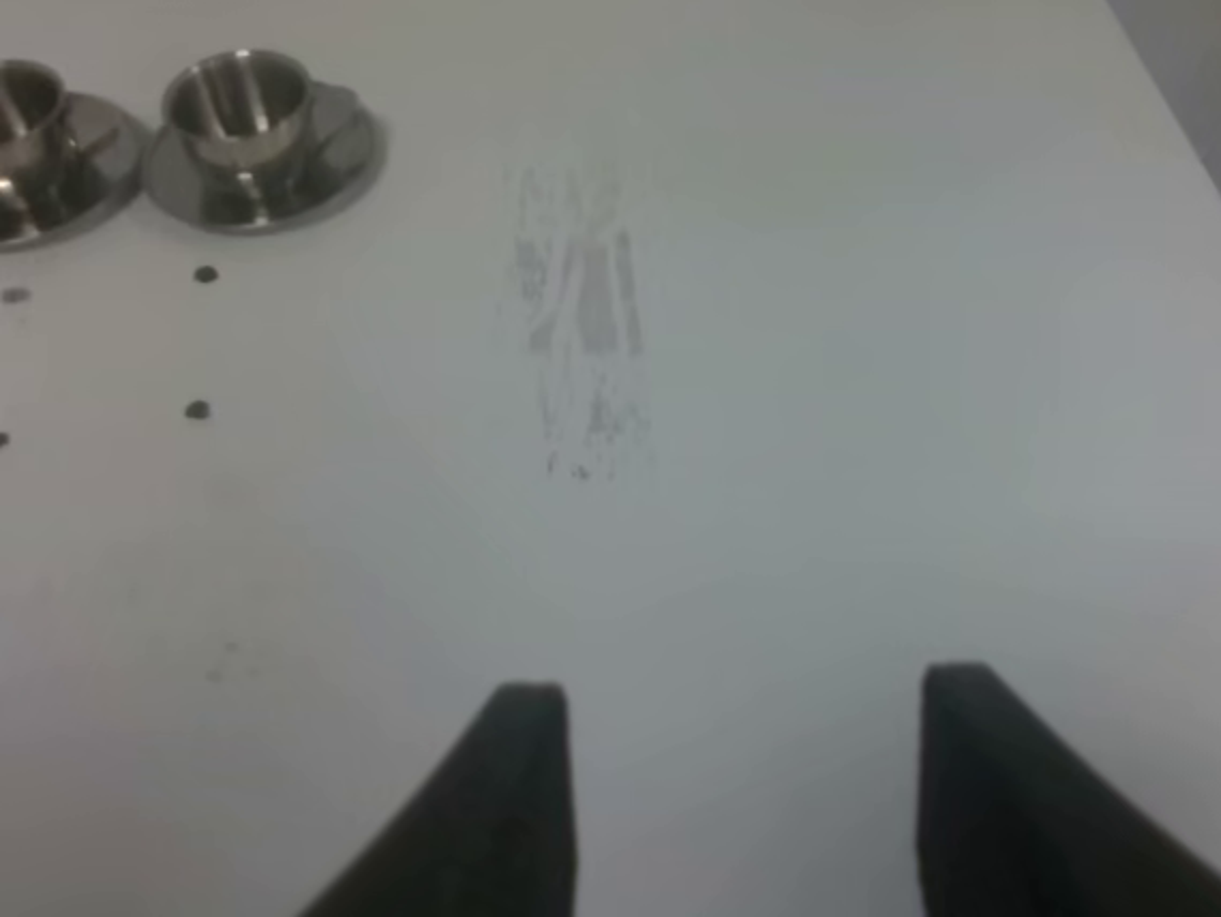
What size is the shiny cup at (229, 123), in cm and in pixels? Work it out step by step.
Actual size: about 5.6 cm
Edges: (166, 123), (311, 123)
Size in the image = 311 - 166 = 145 px
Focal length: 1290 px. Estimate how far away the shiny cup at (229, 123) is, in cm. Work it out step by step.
Depth = focal length * actual size / size in the image = 1290 * 5.6 / 145 = 49.8 cm
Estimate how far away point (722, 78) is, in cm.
58.5
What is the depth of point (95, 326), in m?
0.486
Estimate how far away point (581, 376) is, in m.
0.468
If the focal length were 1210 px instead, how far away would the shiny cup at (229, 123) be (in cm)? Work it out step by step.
Depth = focal length * actual size / size in the image = 1210 * 5.6 / 145 = 46.7 cm
